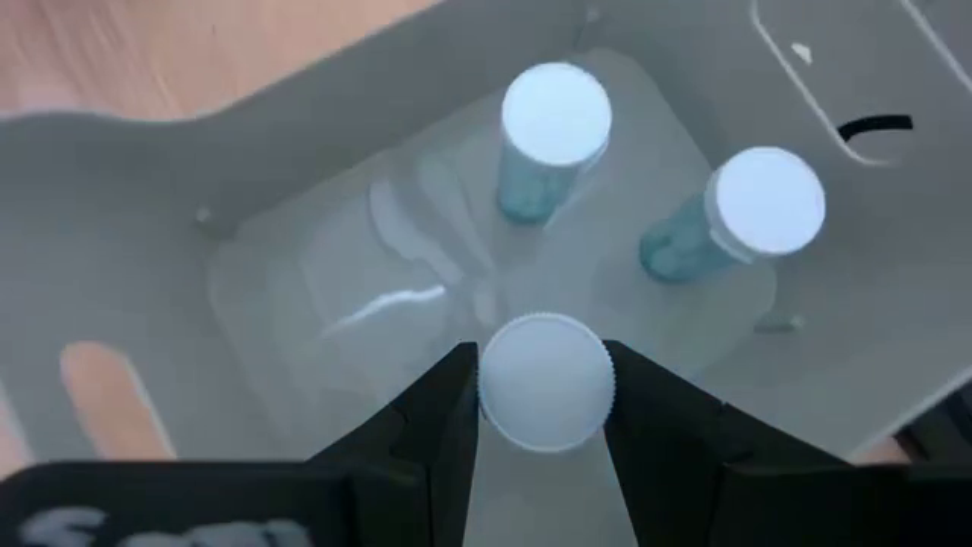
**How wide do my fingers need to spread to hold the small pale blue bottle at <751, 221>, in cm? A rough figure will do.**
~2 cm

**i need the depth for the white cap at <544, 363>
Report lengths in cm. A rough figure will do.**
~10 cm

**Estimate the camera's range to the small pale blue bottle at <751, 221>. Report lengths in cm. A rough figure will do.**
~12 cm

